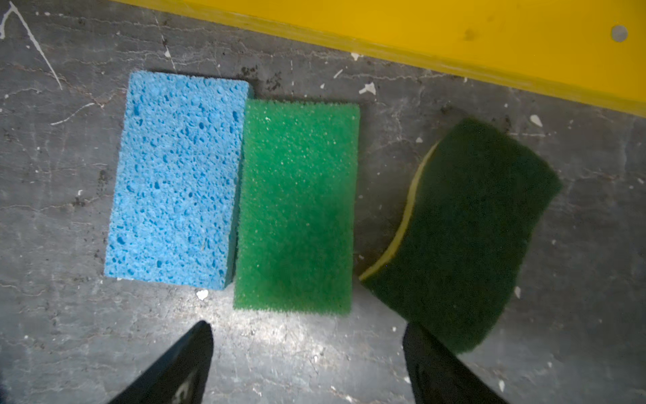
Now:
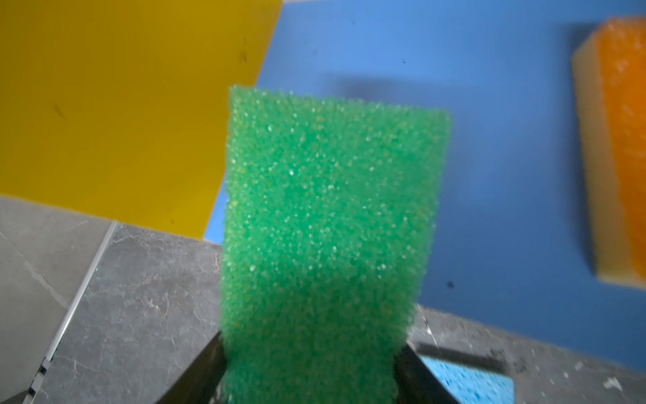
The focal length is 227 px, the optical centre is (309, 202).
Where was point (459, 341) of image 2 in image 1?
[204, 61]
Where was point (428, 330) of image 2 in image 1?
[167, 50]
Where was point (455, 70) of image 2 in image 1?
out of view
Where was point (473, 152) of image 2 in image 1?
out of view
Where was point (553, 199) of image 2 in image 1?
out of view
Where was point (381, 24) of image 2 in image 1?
out of view
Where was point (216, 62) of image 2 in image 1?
out of view
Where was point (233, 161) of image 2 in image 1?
moved
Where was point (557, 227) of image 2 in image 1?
out of view
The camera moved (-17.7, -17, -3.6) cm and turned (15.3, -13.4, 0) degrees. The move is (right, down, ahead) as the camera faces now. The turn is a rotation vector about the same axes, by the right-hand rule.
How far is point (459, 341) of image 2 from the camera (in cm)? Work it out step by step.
Match in image 1: (204, 61)
Lens distortion: small, but non-square pixels can throw off triangulation
Estimated depth: about 22.0 cm
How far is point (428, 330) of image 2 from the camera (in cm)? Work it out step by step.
Match in image 1: (167, 50)
Lens distortion: small, but non-square pixels can throw off triangulation
Estimated depth: about 22.9 cm
